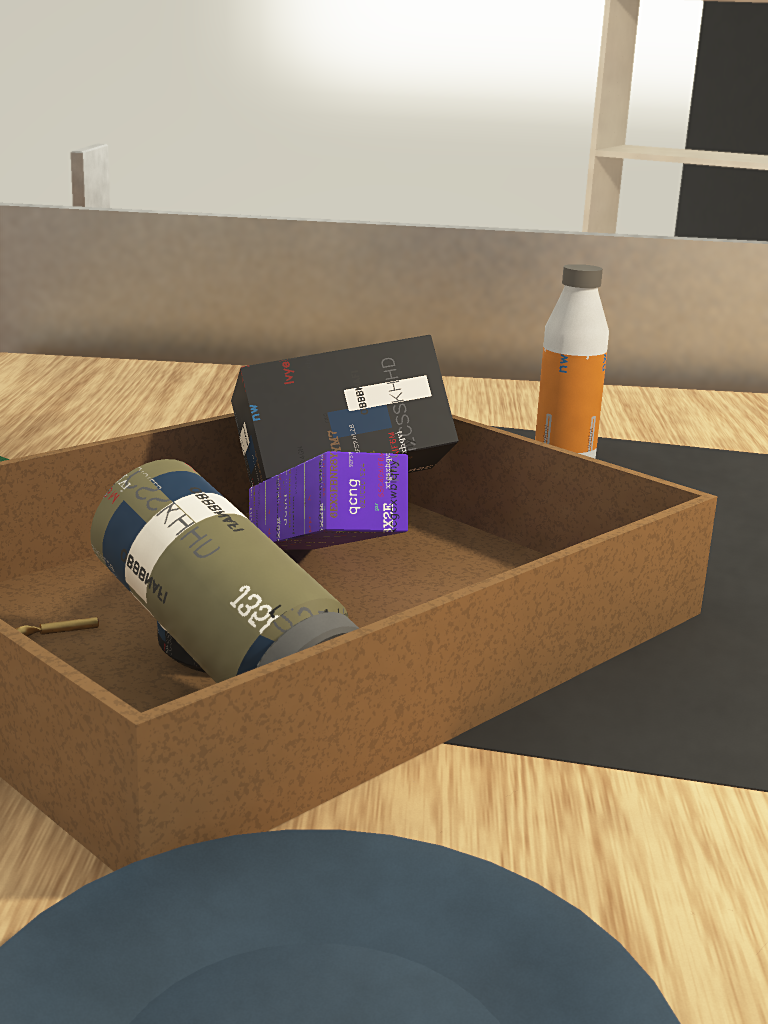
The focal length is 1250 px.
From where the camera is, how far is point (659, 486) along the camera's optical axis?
0.748 metres

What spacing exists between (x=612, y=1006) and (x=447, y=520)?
481mm

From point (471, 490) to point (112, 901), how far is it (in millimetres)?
458

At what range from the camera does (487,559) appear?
0.811 metres

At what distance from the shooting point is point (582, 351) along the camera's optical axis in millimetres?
964

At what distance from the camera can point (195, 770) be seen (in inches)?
19.24

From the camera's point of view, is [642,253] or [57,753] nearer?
[57,753]

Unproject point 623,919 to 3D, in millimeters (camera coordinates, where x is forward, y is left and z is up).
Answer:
(487, -93, -158)

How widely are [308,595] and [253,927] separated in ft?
0.502

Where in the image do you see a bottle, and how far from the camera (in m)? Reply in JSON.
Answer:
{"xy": [574, 364], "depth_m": 0.968}

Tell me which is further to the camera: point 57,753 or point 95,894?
point 57,753

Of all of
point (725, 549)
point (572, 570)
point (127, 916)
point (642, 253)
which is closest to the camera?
point (127, 916)

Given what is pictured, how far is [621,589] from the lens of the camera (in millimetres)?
680

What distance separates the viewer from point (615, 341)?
129.7 centimetres

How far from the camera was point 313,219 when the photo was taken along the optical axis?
1279mm

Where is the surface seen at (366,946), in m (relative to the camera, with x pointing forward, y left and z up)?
(0.460, 0.006, -0.159)

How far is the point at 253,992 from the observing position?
0.435m

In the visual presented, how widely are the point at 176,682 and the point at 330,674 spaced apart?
14.0cm
